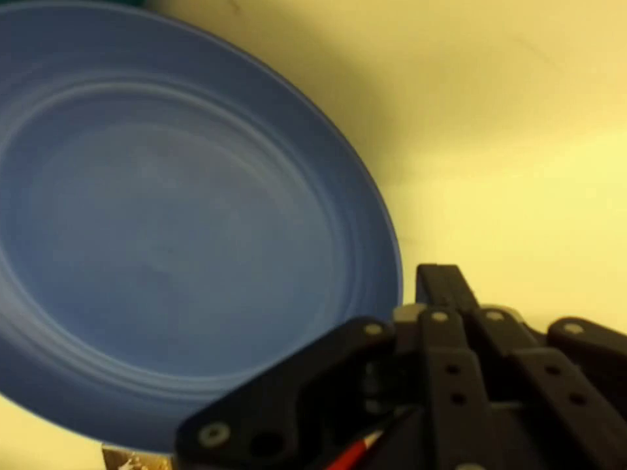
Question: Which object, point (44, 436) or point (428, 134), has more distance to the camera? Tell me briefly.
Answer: Out of point (44, 436) and point (428, 134), the one further from the camera is point (44, 436).

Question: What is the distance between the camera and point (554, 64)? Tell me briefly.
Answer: Point (554, 64) has a depth from the camera of 7.5 inches.

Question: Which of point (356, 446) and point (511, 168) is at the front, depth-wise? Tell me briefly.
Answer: Looking at point (356, 446) and point (511, 168), what sits nearer the lens is point (356, 446).

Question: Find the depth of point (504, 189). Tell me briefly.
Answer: The camera is separated from point (504, 189) by 8.7 inches.

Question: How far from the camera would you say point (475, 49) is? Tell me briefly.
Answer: The z-distance from the camera to point (475, 49) is 7.5 inches.

